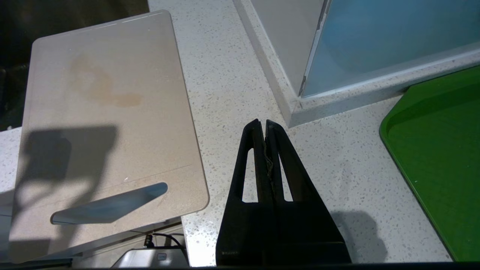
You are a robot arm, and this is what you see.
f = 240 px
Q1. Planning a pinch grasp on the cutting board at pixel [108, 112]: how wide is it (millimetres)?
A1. 273 millimetres.

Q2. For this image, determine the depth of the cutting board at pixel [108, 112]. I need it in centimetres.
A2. 39.7 centimetres.

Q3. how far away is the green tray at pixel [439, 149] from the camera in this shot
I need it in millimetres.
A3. 342 millimetres.

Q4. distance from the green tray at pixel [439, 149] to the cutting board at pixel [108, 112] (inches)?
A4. 20.0 inches.

